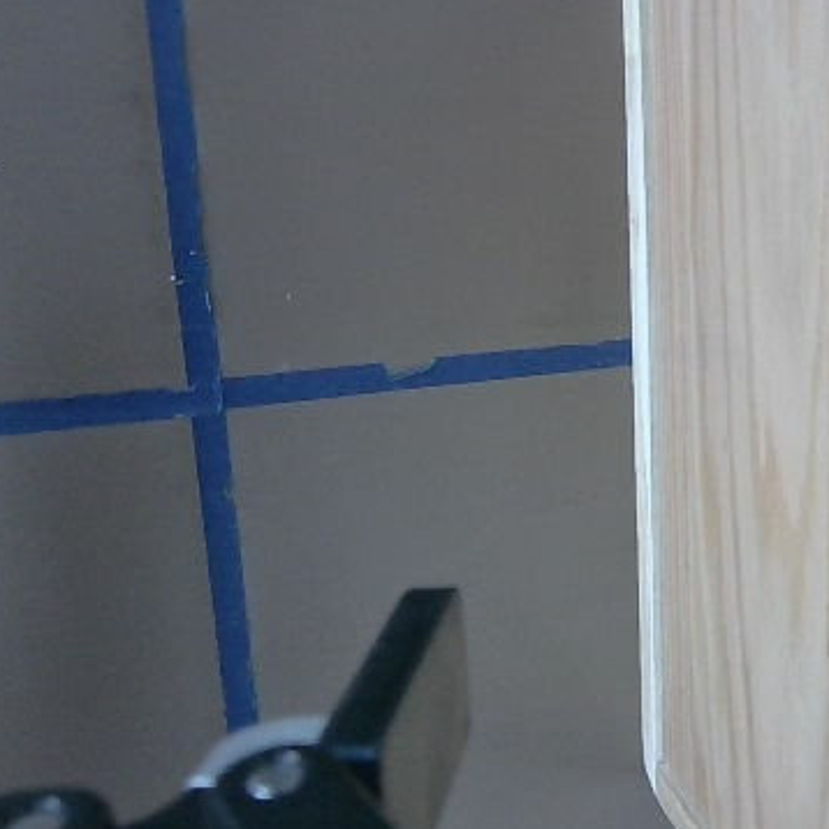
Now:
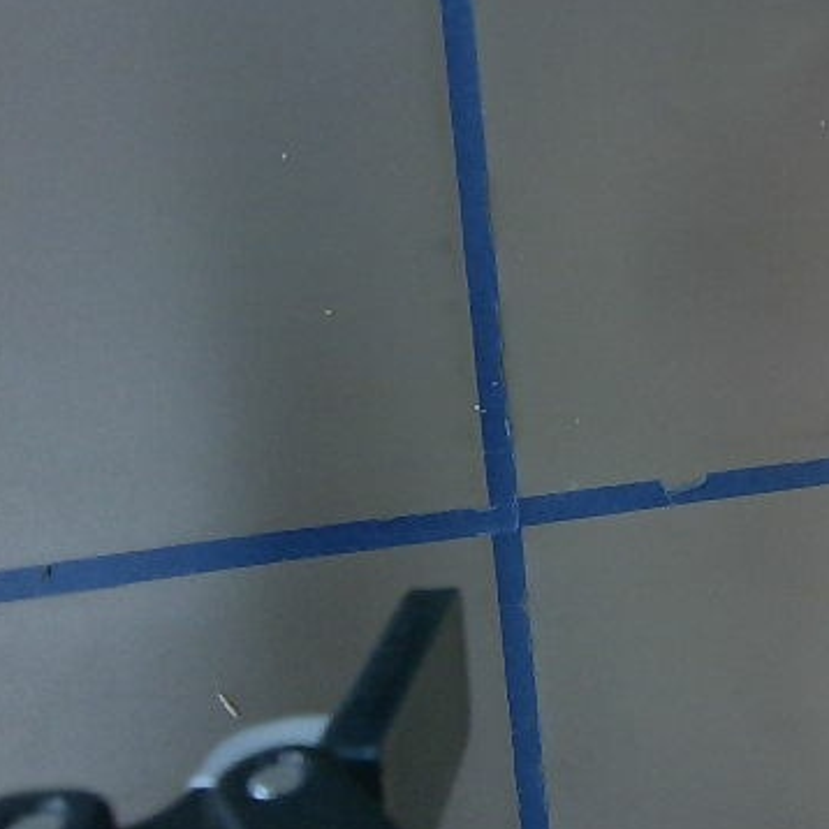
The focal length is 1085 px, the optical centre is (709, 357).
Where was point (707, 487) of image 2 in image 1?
[434, 372]
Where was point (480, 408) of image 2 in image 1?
[177, 280]
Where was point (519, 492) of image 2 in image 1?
[222, 372]
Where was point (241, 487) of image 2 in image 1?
out of view
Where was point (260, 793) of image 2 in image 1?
on the gripper
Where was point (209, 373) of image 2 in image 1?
out of view
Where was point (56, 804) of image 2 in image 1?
on the gripper
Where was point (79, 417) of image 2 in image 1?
out of view
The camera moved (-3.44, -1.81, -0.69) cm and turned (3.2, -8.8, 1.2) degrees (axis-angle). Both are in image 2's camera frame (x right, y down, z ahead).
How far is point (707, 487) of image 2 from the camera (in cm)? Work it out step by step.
Same point in image 1: (434, 372)
Lens distortion: small
Corrected for the turn = (434, 372) rotated by (-3.2, 8.8, -1.2) degrees = (607, 436)
Disparity in x = 607 - 707 = -100 px
Pixels from centre = 607 - 709 = -102 px
Depth = (focal length * move right - pixels from centre * move ahead) / disparity = (1085 * (-3.44) - (-102) * (-0.69)) / (-100) = (-3732.4 - 70.38) / (-100) = -3802.78 / (-100) = 38.0 cm
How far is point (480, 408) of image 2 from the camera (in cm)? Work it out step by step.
Same point in image 1: (177, 280)
Lens distortion: small
Corrected for the turn = (177, 280) rotated by (-3.2, 8.8, -1.2) degrees = (371, 352)
Disparity in x = 371 - 480 = -109 px
Pixels from centre = 371 - 709 = -338 px
Depth = (focal length * move right - pixels from centre * move ahead) / disparity = (1085 * (-3.44) - (-338) * (-0.69)) / (-109) = (-3732.4 - 233.22) / (-109) = -3965.62 / (-109) = 36.4 cm
